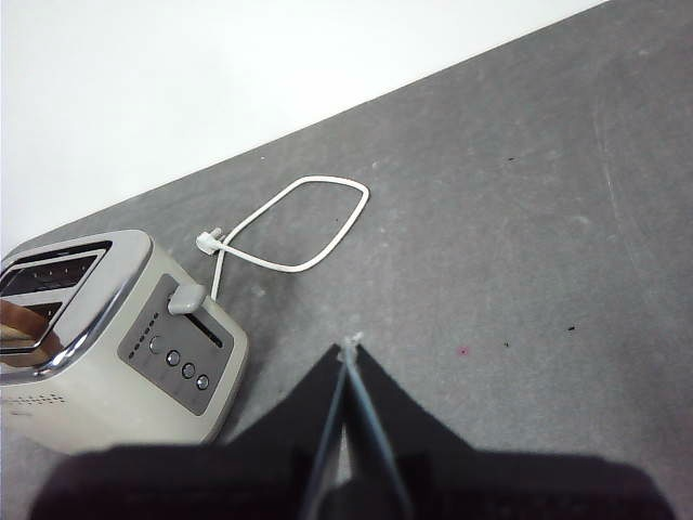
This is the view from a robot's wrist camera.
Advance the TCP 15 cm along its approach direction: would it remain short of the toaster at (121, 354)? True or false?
true
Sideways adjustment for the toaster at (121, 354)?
6.9 in to the left
